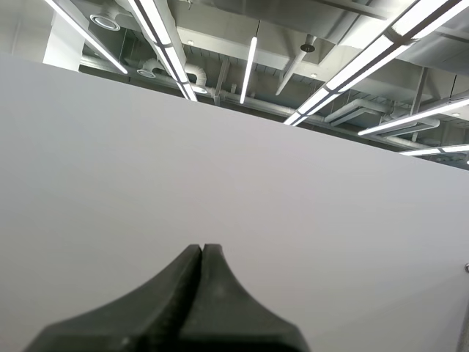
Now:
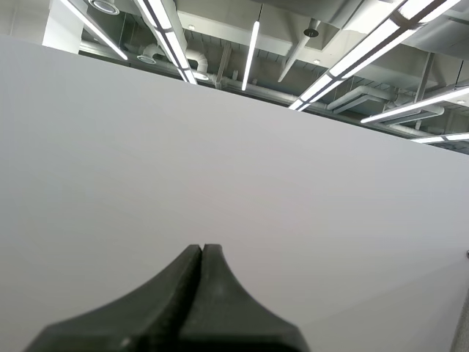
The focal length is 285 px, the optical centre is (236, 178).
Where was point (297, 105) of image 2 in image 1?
[295, 118]
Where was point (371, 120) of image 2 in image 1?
[368, 132]
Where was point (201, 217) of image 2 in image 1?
[198, 231]
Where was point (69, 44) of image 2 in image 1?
[71, 59]
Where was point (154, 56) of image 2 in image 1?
[153, 70]
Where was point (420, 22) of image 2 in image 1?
[413, 38]
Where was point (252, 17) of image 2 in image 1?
[250, 33]
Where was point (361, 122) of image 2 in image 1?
[358, 134]
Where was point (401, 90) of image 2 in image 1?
[397, 103]
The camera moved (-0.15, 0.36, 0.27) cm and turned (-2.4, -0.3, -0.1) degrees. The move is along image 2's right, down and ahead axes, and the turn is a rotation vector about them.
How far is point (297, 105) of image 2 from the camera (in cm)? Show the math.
Same point in image 1: (295, 118)
Lens distortion: small
Without the rotation = (295, 118) rotated by (2.4, 0.3, 0.1) degrees = (297, 105)
Disparity in x = 297 − 297 = 0 px, too small to triangulate
Depth ≈ 437.0 cm
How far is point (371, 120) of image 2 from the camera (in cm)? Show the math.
Same point in image 1: (368, 132)
Lens distortion: small
Without the rotation = (368, 132) rotated by (2.4, 0.3, 0.1) degrees = (371, 120)
Disparity in x = 371 − 371 = 0 px, too small to triangulate
Depth ≈ 481.8 cm
